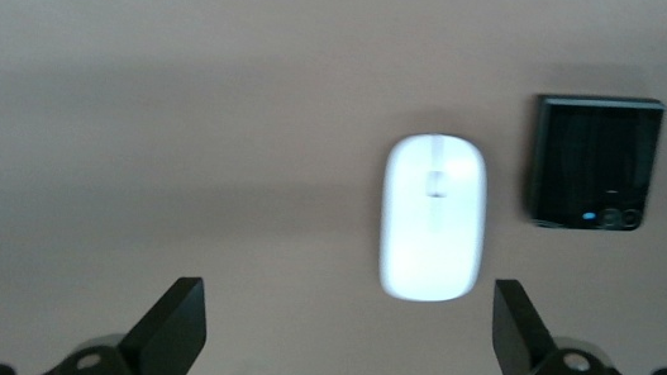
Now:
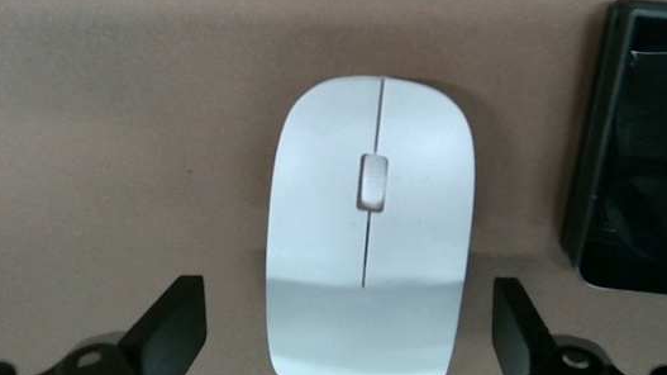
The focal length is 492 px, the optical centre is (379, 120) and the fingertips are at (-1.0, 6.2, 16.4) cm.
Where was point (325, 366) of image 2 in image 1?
[412, 279]
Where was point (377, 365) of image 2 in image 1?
[437, 278]
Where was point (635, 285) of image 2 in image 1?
[558, 225]
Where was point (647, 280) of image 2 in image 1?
[563, 222]
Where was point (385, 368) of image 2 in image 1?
[440, 279]
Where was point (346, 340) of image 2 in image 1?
[422, 264]
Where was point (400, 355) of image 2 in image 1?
[448, 272]
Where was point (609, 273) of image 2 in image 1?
[546, 219]
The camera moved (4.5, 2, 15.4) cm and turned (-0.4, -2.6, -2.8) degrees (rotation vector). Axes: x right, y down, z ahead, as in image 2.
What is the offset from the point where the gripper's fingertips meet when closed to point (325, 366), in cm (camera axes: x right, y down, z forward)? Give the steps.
Same point in image 1: (412, 279)
Lens distortion: small
Corrected for the turn = (412, 279) rotated by (0.4, 2.6, 2.8) degrees = (427, 278)
Parallax in x = 427 - 325 = 102 px
Pixels from centre = 427 - 379 = 48 px
Depth = (focal length × move right - pixels from centre × move ahead) / parallax = (492 × 4.5 - 48 × 15.4) / 102 = (2214 - 739.2) / 102 = 1474.8 / 102 = 14.5 cm
Right of the camera = (x - centre x) × depth / focal length = (325 - 379) × 14.5 / 492 = -1.6 cm
Down from the camera = (y - centre y) × depth / focal length = (366 - 120) × 14.5 / 492 = 7.2 cm
Offset = (right, down, depth) - fingertips = (-1.6, 7.2, 14.5) - (-1.0, 6.2, 16.4) = (-0.6, 1.0, -1.9) cm
Between the fingers? yes
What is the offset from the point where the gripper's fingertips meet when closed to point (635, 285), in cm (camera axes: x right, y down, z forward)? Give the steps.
Same point in image 1: (558, 225)
Lens distortion: small
Corrected for the turn = (558, 225) rotated by (0.4, 2.6, 2.8) degrees = (578, 233)
Parallax in x = 578 - 635 = -57 px
Pixels from centre = 578 - 379 = 199 px
Depth = (focal length × move right - pixels from centre × move ahead) / parallax = (492 × 4.5 - 199 × 15.4) / (-57) = (2214 - 3064.6) / (-57) = -850.6 / (-57) = 14.9 cm
Right of the camera = (x - centre x) × depth / focal length = (635 - 379) × 14.9 / 492 = 7.8 cm
Down from the camera = (y - centre y) × depth / focal length = (285 - 120) × 14.9 / 492 = 5.0 cm
Offset = (right, down, depth) - fingertips = (7.8, 5.0, 14.9) - (-1.0, 6.2, 16.4) = (8.8, -1.2, -1.5) cm
Between the fingers? no
